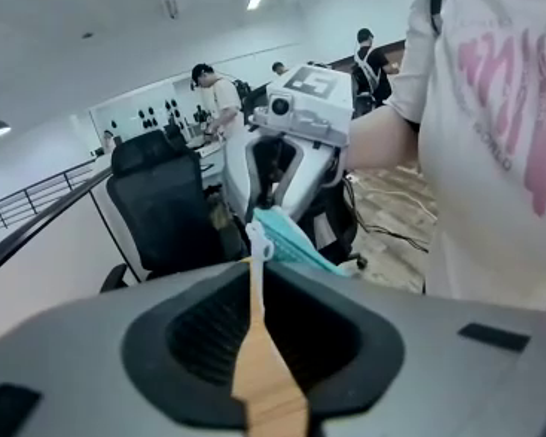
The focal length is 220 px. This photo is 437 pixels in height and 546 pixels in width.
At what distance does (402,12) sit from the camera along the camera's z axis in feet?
6.31

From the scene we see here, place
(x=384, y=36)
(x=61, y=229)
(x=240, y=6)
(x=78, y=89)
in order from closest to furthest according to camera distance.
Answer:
(x=61, y=229)
(x=384, y=36)
(x=78, y=89)
(x=240, y=6)

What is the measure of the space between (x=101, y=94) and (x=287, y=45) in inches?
161.29

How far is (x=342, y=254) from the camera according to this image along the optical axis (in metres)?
0.95

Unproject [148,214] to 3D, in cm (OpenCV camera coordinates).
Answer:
(-63.9, 0.7, 106.9)

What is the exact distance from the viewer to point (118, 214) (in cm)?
112.4

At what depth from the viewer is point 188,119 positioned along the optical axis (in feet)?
13.51

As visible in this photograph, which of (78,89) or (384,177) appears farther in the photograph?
(78,89)

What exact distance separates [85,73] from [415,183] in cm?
554.0

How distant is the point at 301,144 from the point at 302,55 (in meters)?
5.19

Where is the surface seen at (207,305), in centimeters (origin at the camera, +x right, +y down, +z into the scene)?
(-2.4, 3.4, 8.5)

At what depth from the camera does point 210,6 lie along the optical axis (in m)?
2.99

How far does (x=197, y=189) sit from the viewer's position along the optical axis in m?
1.08

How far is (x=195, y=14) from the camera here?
3.00 m

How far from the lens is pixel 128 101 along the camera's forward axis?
3.53 m

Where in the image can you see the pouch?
[301,238]

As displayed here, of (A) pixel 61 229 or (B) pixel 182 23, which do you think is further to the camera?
(B) pixel 182 23

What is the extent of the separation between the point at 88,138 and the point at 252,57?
12.486 ft
